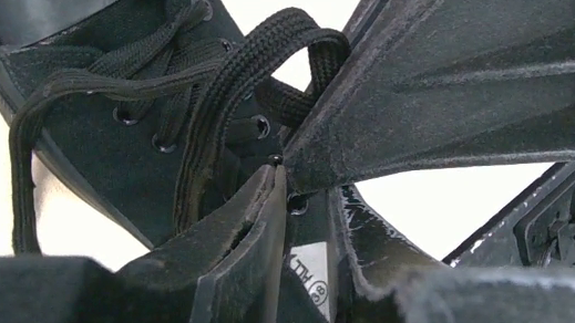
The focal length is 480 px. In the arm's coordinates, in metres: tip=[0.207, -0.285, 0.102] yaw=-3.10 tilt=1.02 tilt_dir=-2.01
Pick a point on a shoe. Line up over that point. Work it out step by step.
Shoe: at (102, 34)
Going straight down, the gripper lands at: (248, 163)
Offset right in the picture ~ -0.048 m
Offset up in the picture ~ 0.045 m
Picture right, in the arm's axes = (cos(yaw), sin(yaw)) = (cos(-3.10), sin(-3.10)) = (-0.999, -0.042)
Picture up, in the arm's axes = (-sin(yaw), cos(yaw)) = (0.042, -0.999)
Move = offset right * picture right + offset up * picture up = -0.048 * (-0.999, -0.042) + 0.045 * (0.042, -0.999) = (0.050, -0.043) m
Goal = tip + move = (0.207, -0.285) + (0.050, -0.043) = (0.257, -0.328) m
Distance to move = sqrt(0.050**2 + (-0.043)**2) = 0.066 m
Lined up already (within 0.02 m)? 0.066 >= 0.02, so no
